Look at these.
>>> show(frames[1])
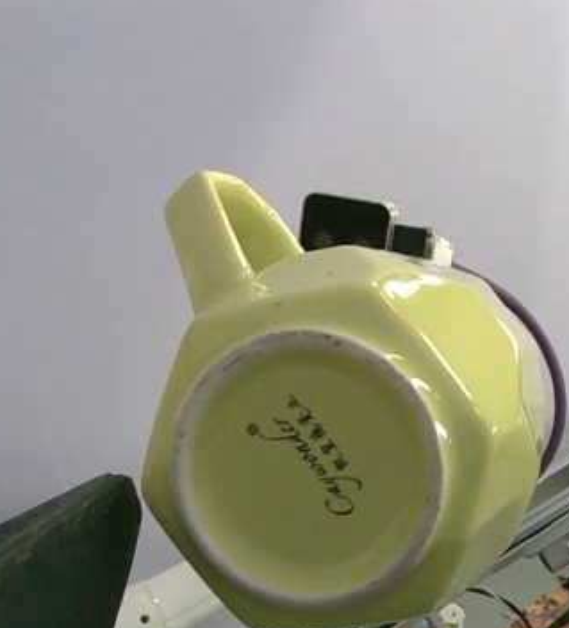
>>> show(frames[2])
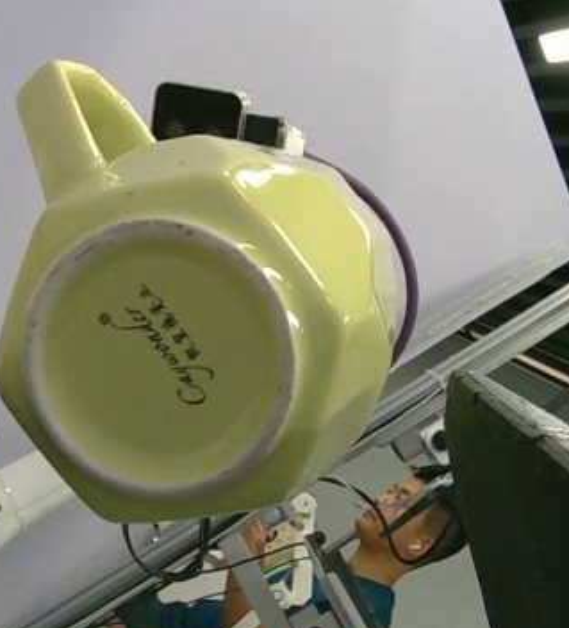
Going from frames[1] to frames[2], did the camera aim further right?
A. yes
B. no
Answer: A
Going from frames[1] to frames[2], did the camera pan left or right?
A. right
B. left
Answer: A
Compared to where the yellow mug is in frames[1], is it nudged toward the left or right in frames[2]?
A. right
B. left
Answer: B
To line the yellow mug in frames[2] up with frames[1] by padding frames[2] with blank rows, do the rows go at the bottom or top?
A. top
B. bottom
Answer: A
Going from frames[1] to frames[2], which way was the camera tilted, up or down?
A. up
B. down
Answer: B
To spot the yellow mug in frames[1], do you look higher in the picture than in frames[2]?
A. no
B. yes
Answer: A
